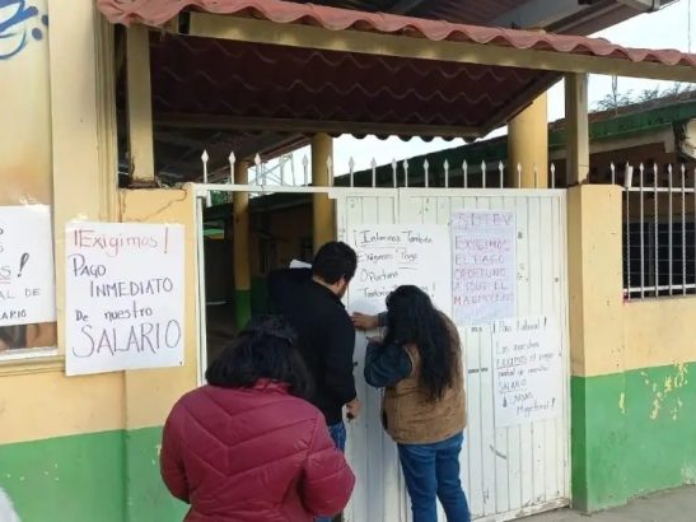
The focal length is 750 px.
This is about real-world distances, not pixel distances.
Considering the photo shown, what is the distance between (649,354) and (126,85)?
359 cm

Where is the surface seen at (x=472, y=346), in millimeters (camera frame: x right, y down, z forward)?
(704, 485, 4213)

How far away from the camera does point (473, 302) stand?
420cm

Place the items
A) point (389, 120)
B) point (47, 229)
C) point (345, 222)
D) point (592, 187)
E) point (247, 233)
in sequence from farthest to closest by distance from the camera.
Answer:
1. point (247, 233)
2. point (389, 120)
3. point (592, 187)
4. point (345, 222)
5. point (47, 229)

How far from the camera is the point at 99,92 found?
127 inches

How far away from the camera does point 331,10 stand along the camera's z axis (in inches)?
121

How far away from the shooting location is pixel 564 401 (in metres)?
4.56

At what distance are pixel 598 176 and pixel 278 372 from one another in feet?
17.6

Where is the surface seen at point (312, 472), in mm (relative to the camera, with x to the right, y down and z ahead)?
(-100, 593, 2085)

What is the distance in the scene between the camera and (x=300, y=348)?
323 cm

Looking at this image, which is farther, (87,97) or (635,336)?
(635,336)

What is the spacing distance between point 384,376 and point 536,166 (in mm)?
2071

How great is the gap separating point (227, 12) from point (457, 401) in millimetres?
1996

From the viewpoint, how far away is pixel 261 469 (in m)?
2.04

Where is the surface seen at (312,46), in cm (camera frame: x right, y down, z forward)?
(-15, -90, 312)

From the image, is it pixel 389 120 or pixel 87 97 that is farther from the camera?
pixel 389 120

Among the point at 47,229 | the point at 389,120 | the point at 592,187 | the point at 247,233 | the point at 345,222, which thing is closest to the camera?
the point at 47,229

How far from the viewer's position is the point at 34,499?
10.2ft

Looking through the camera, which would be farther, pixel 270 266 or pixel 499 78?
pixel 270 266

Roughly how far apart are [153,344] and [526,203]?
2.31 meters

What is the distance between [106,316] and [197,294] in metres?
0.42

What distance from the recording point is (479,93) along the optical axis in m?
5.16

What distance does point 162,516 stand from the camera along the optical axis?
11.0 ft
